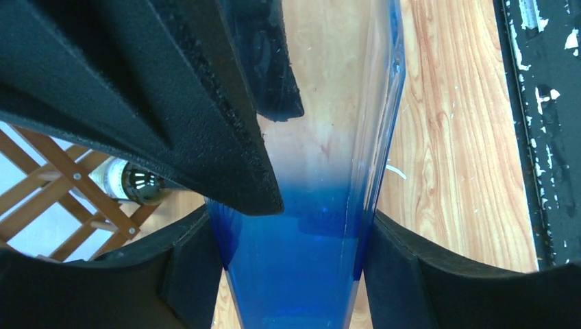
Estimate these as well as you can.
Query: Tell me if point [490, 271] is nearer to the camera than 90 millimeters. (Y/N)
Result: Y
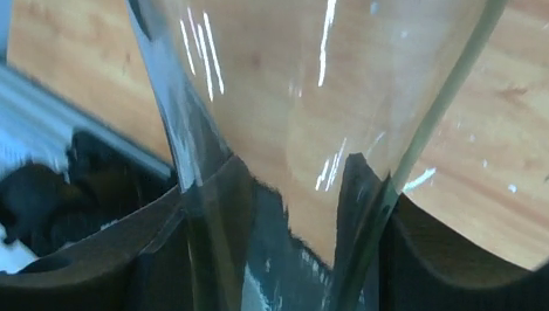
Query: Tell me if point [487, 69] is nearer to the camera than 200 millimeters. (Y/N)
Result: N
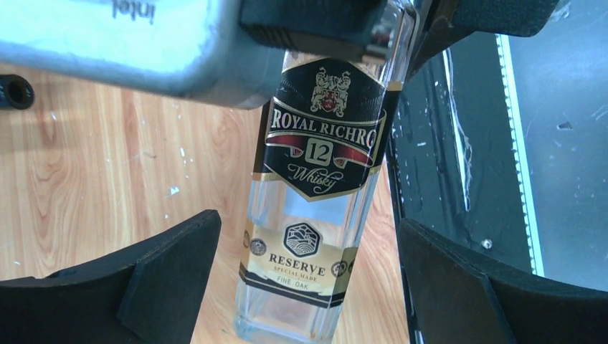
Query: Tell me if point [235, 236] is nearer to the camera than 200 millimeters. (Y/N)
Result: N
